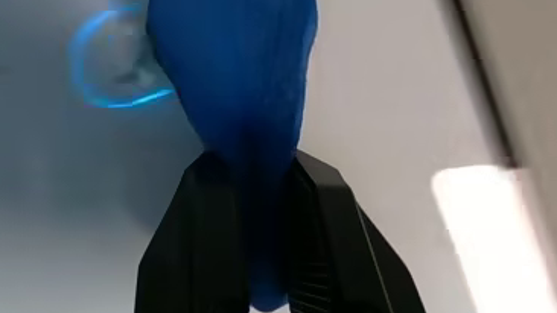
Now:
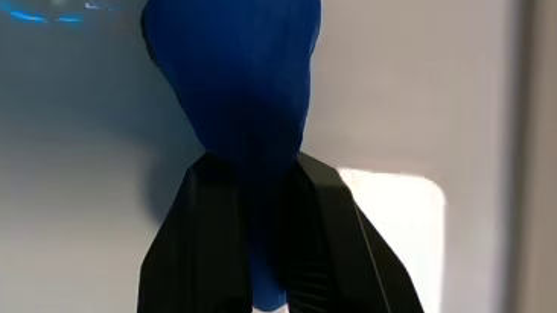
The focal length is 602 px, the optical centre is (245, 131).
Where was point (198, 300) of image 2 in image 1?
on the gripper
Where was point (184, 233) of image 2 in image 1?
on the gripper
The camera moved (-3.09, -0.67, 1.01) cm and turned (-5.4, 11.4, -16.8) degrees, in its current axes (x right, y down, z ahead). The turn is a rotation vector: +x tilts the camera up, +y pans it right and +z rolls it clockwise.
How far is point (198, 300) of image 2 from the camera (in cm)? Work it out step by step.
In image 1: it moves with the camera, so can't triangulate
Depth ≈ 8.3 cm
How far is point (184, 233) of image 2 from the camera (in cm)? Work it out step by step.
In image 1: it moves with the camera, so can't triangulate
Depth ≈ 9.8 cm
